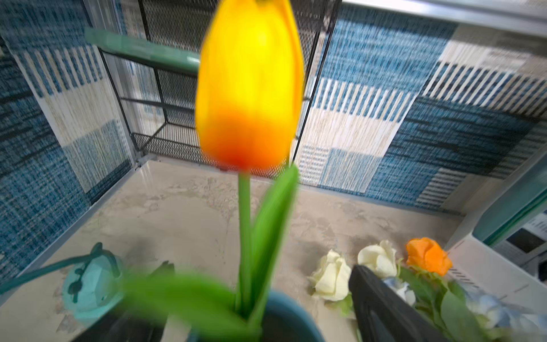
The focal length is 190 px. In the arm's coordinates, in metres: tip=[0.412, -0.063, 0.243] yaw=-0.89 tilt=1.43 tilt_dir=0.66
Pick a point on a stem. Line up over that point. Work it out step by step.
Stem: at (246, 229)
Where the gripper would land: (264, 274)
Gap right in the image ≈ -0.011 m
Gap up in the image ≈ 0.000 m
Image right, in the arm's axes = (cos(yaw), sin(yaw)) = (cos(-0.89), sin(-0.89)) = (0.629, -0.777)
Image up, in the arm's axes = (-sin(yaw), cos(yaw)) = (0.777, 0.629)
Move = gap right × image right + gap up × image up = -0.011 × (0.629, -0.777) + 0.000 × (0.777, 0.629) = (-0.007, 0.009) m
New position = tip + move = (0.412, -0.063) + (-0.007, 0.009) = (0.405, -0.054) m
Length of the move = √((-0.007)² + 0.009²) = 0.011 m
Lined up before moving (within 0.02 m)? 0.011 < 0.02, so yes
